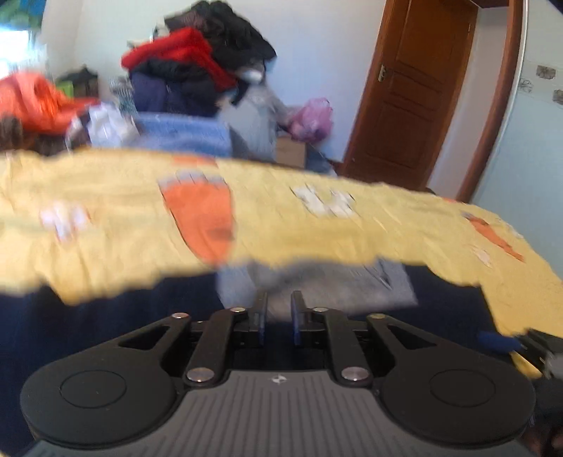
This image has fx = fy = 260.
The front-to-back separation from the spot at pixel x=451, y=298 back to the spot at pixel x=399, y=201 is 0.203 metres.
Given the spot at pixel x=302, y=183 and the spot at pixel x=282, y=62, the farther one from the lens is the spot at pixel x=282, y=62.
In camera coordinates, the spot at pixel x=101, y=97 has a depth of 1.749 metres.
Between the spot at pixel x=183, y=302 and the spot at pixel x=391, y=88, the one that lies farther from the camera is the spot at pixel x=391, y=88.
